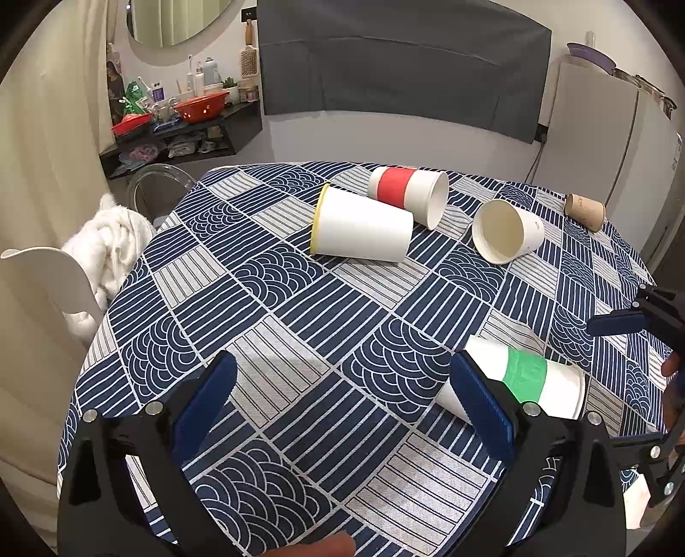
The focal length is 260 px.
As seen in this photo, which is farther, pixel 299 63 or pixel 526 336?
pixel 299 63

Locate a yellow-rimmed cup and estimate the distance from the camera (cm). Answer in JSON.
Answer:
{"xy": [360, 225], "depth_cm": 23.6}

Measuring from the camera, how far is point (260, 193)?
0.382 m

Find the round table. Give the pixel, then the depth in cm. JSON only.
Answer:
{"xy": [274, 326], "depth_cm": 21.7}

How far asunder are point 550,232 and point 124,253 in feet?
3.264

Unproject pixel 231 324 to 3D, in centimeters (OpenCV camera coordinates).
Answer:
(-9.7, 4.0, 21.6)

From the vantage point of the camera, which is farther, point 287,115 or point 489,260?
point 287,115

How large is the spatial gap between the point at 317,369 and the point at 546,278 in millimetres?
303

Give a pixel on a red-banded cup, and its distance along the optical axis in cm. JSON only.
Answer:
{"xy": [407, 193], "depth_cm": 29.2}

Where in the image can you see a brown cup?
(585, 210)

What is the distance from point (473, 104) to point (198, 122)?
3.274 ft

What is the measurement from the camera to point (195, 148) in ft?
2.382

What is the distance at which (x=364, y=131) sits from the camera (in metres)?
0.917

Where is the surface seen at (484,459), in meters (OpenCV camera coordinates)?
(0.104, 0.131, 0.137)

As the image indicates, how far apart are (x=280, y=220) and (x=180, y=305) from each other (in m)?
0.165

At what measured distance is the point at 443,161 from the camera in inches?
38.65

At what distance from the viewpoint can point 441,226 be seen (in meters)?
0.329

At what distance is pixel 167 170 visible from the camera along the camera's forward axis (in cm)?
62.3

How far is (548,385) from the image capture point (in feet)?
0.370

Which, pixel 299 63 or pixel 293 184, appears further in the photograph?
pixel 299 63

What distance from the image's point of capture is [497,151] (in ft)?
3.000

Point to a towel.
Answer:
(103, 244)
